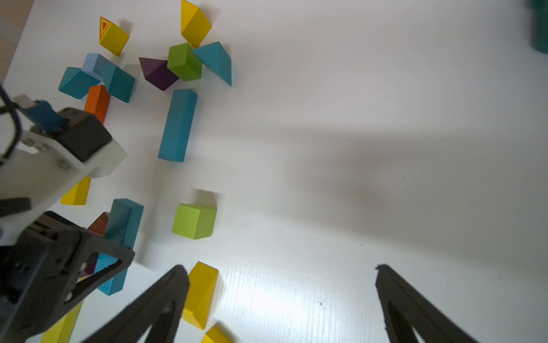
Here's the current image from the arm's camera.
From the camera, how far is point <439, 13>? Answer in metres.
0.199

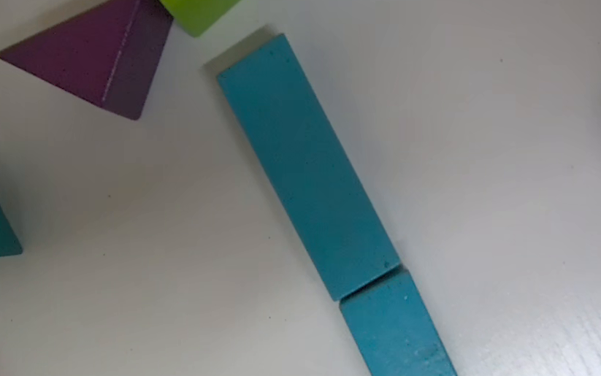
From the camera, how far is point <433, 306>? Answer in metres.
0.189

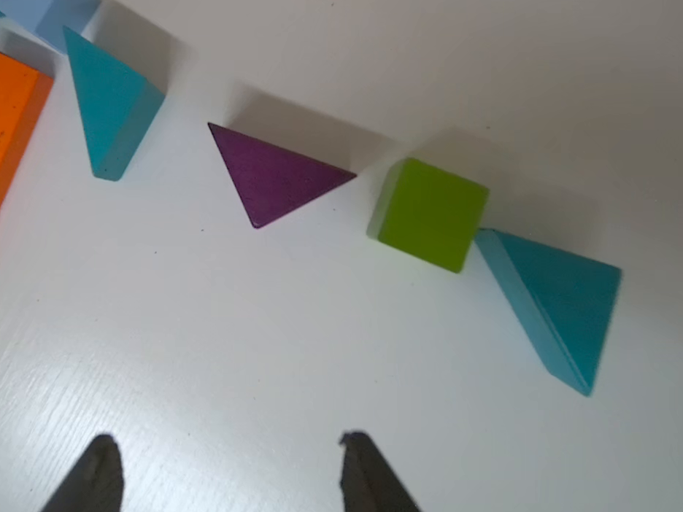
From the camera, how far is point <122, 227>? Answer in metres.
0.195

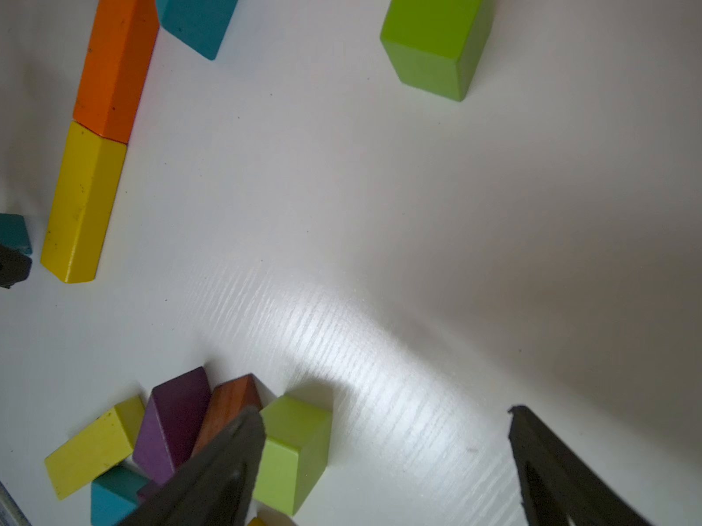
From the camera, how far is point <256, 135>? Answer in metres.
0.155

